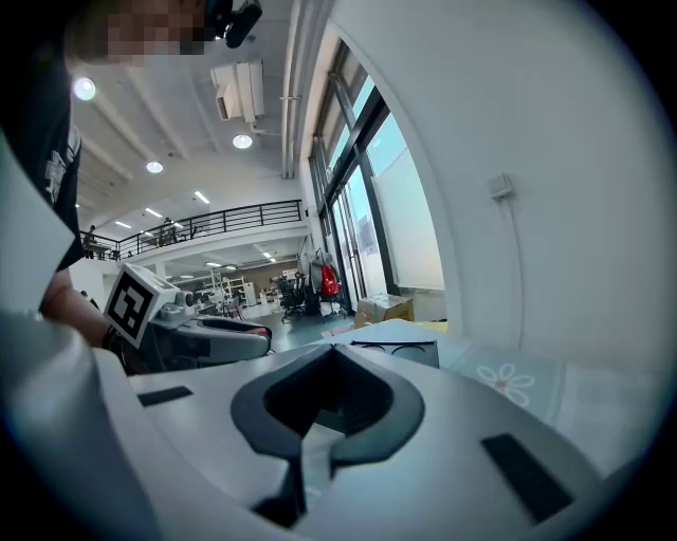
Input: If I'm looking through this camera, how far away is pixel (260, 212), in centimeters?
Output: It's roughly 471.1 cm from the lens.
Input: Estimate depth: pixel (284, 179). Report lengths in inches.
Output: Pixel (284, 179) sits about 194.3 in away.
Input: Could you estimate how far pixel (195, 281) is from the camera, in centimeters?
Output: It's about 421.1 cm away.
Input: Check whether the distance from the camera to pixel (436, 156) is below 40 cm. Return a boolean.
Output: False
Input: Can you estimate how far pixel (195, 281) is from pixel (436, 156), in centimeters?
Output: About 637.9 cm.
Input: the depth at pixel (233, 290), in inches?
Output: It's about 175.5 in away.
